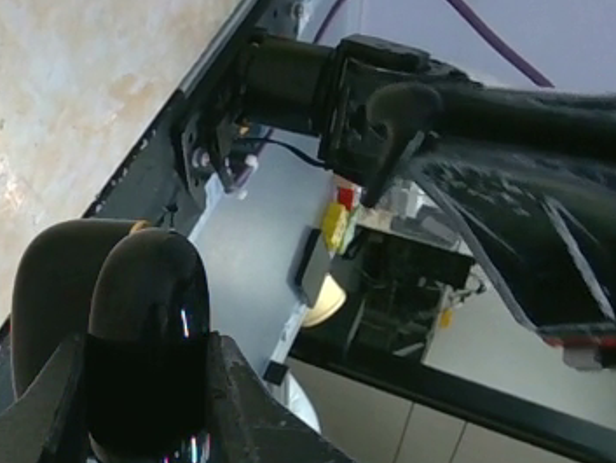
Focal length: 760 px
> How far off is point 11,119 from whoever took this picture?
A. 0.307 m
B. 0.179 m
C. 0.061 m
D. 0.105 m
A.
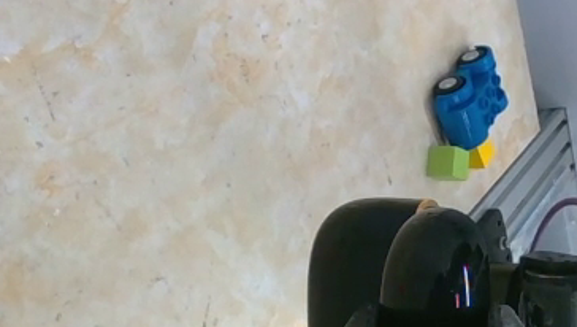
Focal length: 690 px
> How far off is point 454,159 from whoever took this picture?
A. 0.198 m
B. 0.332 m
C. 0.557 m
C.
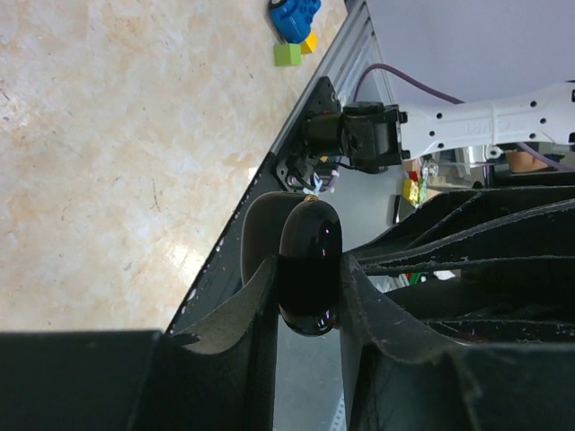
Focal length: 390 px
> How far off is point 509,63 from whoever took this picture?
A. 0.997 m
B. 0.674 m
B.
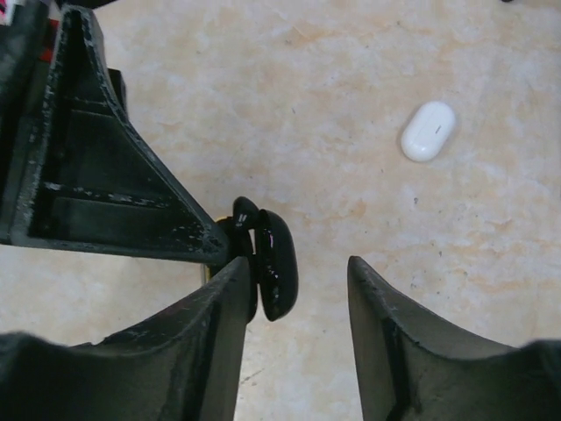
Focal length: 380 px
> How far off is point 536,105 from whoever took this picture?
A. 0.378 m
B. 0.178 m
A.
